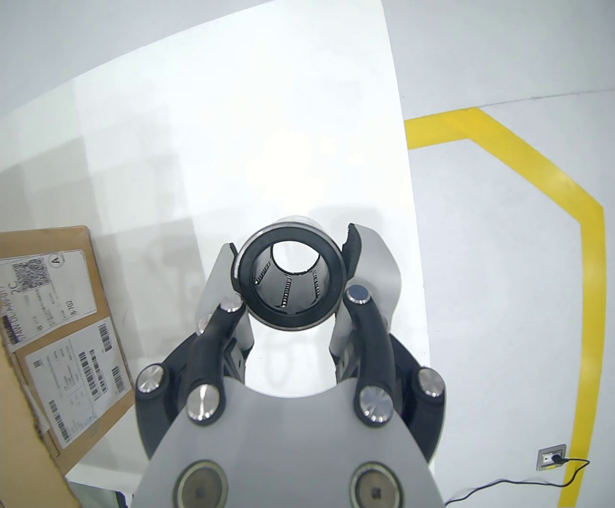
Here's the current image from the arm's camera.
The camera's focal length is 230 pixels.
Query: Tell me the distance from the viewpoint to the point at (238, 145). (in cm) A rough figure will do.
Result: 23 centimeters.
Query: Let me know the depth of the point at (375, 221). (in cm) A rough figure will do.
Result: 22 centimeters.
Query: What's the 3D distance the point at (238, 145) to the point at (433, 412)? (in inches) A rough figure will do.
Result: 10 inches.
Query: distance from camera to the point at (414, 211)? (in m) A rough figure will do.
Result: 0.21 meters.
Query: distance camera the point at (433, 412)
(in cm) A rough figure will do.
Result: 6 centimeters.
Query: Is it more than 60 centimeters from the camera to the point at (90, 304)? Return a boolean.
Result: False
